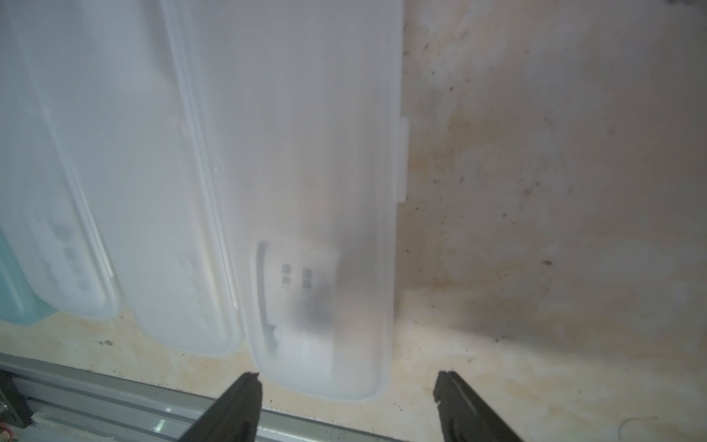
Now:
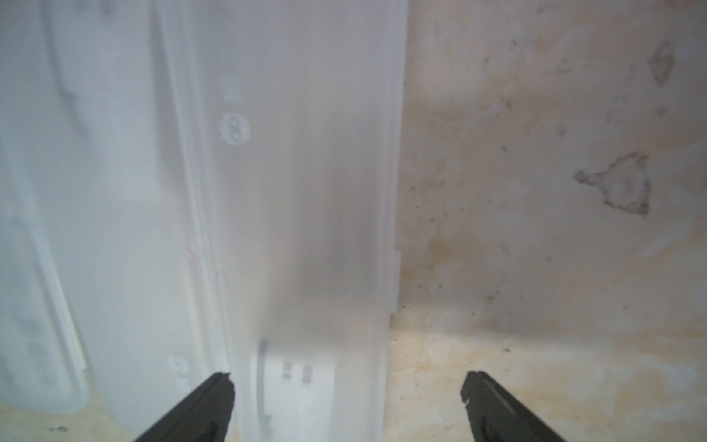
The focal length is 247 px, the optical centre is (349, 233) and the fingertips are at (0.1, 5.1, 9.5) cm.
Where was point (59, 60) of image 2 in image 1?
out of view
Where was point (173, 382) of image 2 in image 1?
[183, 287]
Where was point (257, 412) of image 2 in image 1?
[261, 320]
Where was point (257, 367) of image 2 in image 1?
[257, 268]
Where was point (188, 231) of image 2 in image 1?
[181, 115]
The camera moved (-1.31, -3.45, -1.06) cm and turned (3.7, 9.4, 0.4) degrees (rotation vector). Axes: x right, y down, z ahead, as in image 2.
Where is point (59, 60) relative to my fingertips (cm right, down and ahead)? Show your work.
In image 1: out of view, so can't triangulate
Depth by eye ≈ 8.9 cm
Right of the camera ≈ -10.4 cm
Down from the camera ≈ -5.8 cm
From the fingertips = (right, down, depth) - fingertips = (-10.4, -5.8, 8.9) - (0.1, 5.1, 9.5) = (-10.5, -10.9, -0.6) cm
Between the fingers? no
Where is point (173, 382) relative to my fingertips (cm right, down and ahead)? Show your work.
In image 1: (183, 287)
Lens distortion: small, but non-square pixels can throw off triangulation
Depth by eye ≈ 12.6 cm
Right of the camera ≈ -9.0 cm
Down from the camera ≈ 7.0 cm
From the fingertips = (right, down, depth) - fingertips = (-9.0, 7.0, 12.6) - (0.1, 5.1, 9.5) = (-9.1, 1.9, 3.1) cm
Between the fingers? no
